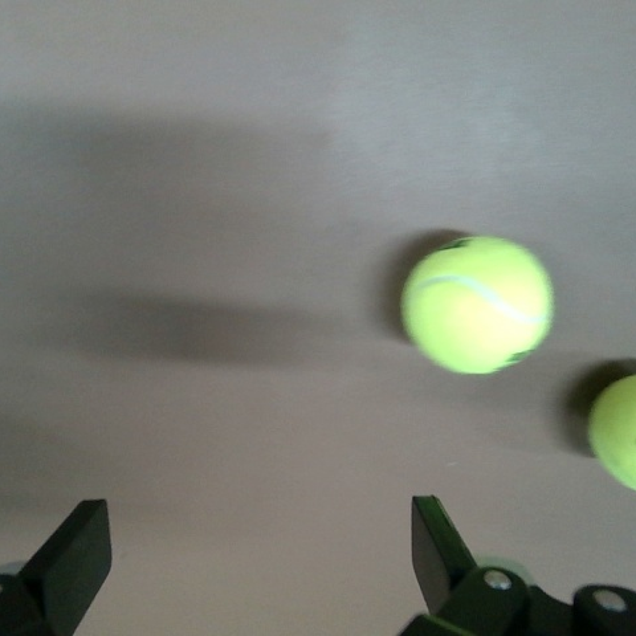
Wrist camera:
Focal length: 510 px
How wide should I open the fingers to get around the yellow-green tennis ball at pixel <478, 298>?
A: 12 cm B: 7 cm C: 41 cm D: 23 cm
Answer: B
